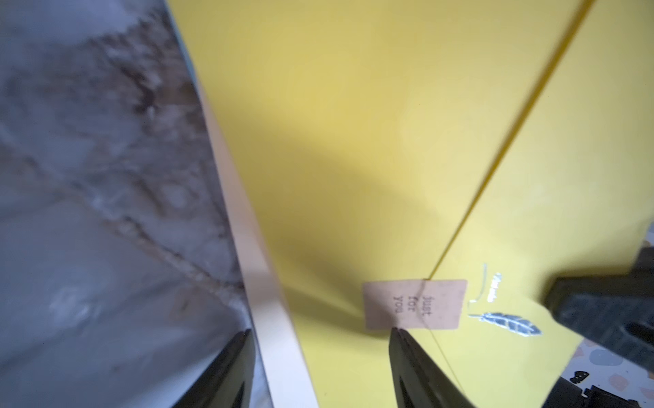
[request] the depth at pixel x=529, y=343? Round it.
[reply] 11 cm.
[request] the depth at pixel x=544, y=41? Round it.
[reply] 6 cm.
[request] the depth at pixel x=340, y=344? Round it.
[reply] 11 cm.
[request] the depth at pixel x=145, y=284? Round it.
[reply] 8 cm.
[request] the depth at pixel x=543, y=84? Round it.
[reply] 6 cm.
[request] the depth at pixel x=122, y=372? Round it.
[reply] 8 cm.
